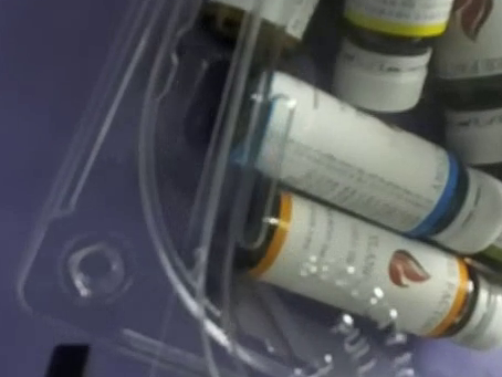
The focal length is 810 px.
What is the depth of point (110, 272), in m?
0.214
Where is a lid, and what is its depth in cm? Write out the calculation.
Location: (377, 81)
Edges: (334, 72), (423, 84)
Size in pixels = √((423 − 334)² + (84 − 72)²) = 90 px
Physical size ≈ 2.1 cm
Depth = focal length × physical size / size in pixels = 810 × 2.1 / 90 = 18.9 cm
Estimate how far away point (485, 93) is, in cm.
19.8
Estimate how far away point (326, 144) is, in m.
0.191
